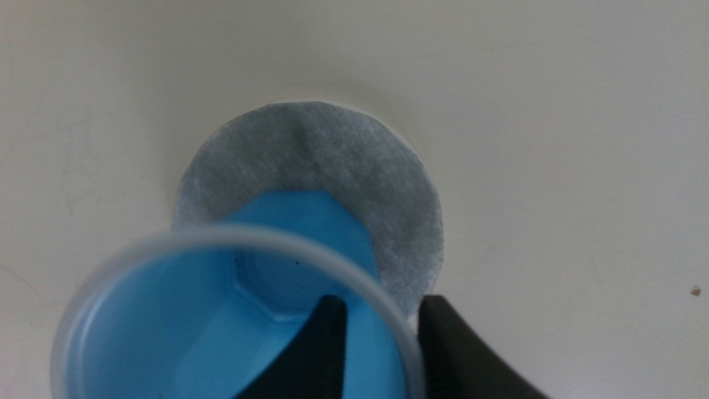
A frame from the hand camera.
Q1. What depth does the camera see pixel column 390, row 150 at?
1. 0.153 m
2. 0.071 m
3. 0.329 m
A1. 1. 0.153 m

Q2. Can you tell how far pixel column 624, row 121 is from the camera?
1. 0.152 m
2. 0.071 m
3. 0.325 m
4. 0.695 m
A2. 1. 0.152 m

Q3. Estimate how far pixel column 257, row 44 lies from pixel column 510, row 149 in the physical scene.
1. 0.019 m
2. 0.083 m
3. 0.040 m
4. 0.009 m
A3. 2. 0.083 m

